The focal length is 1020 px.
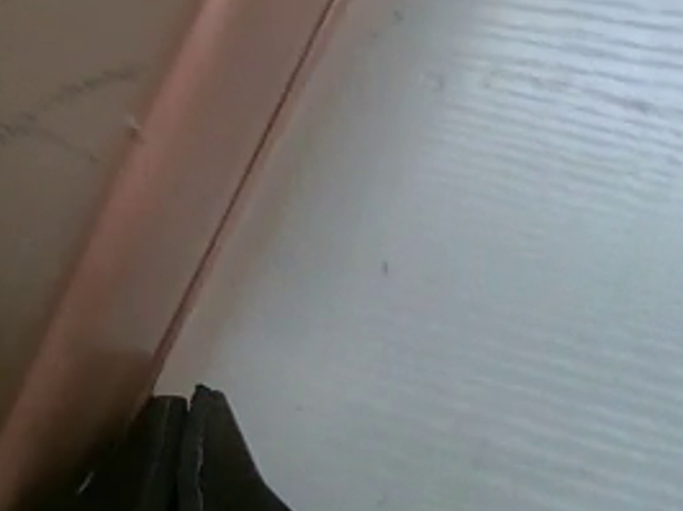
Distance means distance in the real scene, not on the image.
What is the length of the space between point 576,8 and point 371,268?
0.253 feet

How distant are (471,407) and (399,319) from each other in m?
0.03

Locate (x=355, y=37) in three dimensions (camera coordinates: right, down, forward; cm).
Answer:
(0.3, -5.4, 24.9)

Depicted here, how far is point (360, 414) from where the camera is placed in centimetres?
24.6

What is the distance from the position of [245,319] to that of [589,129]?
9.3 centimetres

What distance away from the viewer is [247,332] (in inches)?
9.81

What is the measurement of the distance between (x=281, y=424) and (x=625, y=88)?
0.11 m

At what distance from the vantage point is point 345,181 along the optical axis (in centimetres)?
24.8

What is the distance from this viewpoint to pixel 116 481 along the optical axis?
0.343 ft

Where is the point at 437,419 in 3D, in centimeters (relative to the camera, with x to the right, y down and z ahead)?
(2.2, 3.9, 24.4)

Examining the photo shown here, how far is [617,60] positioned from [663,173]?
0.03 meters

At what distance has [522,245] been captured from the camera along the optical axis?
244 millimetres

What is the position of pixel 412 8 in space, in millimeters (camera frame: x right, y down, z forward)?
(16, -60, 248)

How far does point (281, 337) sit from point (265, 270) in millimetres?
17

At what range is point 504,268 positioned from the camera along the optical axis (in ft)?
0.80

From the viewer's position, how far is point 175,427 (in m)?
0.12

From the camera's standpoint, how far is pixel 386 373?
0.807 ft

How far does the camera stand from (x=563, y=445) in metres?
0.24
